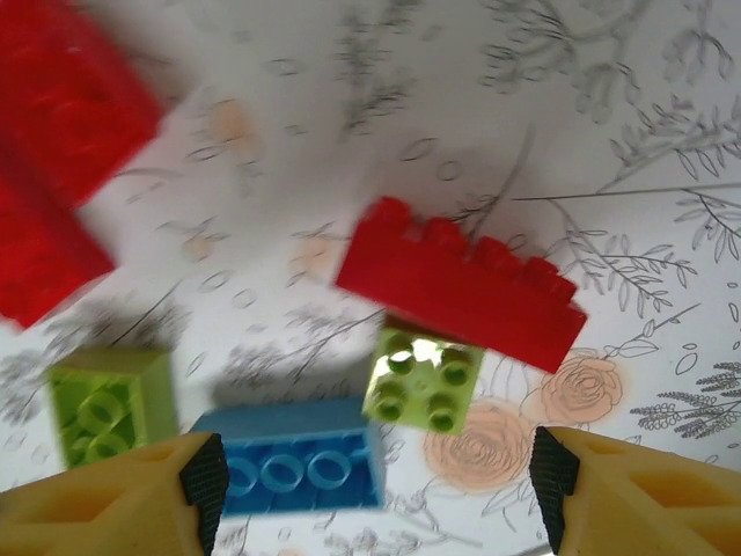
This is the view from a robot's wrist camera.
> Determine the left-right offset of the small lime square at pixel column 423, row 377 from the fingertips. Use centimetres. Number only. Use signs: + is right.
1.4
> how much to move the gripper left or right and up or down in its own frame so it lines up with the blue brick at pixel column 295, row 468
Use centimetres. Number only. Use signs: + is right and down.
-2.7, 4.7
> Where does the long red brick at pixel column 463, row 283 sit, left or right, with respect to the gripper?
right
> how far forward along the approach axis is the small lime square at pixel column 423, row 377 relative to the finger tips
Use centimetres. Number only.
4.1
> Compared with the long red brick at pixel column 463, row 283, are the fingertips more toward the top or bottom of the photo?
Bottom.
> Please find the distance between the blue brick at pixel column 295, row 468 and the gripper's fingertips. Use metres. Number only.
0.066
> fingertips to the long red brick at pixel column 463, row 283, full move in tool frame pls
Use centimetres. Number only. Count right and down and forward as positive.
2.2, -2.2, 3.3
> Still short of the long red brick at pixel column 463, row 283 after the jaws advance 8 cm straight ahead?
No.
